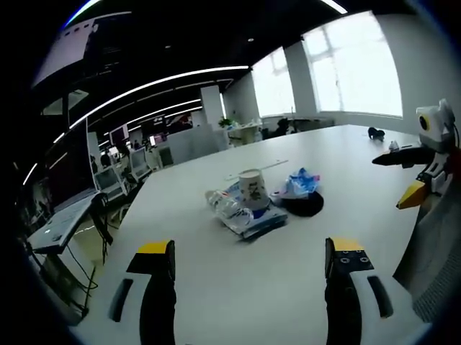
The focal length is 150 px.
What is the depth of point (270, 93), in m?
3.644
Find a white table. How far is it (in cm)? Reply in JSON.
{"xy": [216, 295], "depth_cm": 17.5}
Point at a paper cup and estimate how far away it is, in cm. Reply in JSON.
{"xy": [253, 189], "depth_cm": 33.2}
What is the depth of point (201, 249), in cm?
27.4
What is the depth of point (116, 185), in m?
1.793
